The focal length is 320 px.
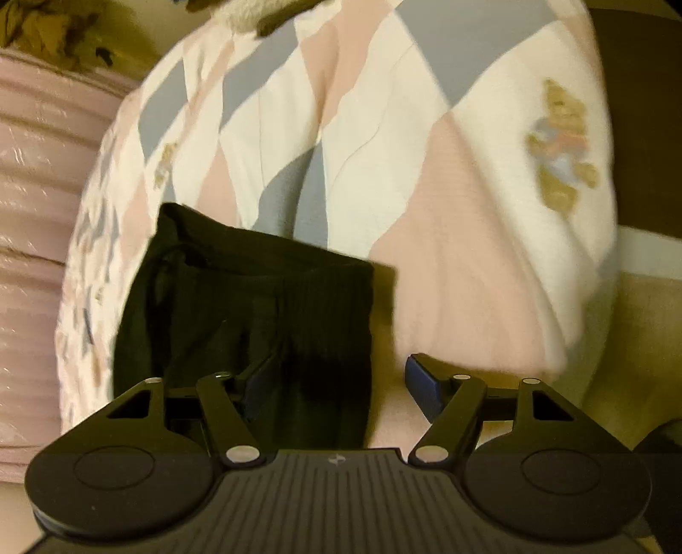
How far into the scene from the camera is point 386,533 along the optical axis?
0.124ft

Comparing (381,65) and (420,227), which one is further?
(381,65)

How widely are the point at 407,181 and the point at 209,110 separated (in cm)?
32.5

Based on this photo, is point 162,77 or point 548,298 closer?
point 548,298

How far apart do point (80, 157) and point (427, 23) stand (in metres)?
1.923

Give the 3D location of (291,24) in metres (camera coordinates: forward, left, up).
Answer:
(0.299, 0.062, 0.340)

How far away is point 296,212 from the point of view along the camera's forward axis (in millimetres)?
243

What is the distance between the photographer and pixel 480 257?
0.447 ft

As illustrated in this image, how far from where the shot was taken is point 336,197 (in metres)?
0.216

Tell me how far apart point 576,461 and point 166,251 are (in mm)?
324

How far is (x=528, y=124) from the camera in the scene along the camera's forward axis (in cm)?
12.6

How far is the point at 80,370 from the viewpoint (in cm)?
61.1

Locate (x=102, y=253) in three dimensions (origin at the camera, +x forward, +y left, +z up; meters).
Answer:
(0.589, 0.554, 0.087)

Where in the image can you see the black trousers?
(255, 307)

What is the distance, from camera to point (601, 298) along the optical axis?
0.119 meters

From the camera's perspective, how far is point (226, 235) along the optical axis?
259 millimetres

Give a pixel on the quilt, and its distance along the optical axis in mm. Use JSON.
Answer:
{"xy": [448, 264], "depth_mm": 145}

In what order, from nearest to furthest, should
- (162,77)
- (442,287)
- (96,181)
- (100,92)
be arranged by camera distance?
1. (442,287)
2. (162,77)
3. (96,181)
4. (100,92)

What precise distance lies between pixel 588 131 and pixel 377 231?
5.66 inches
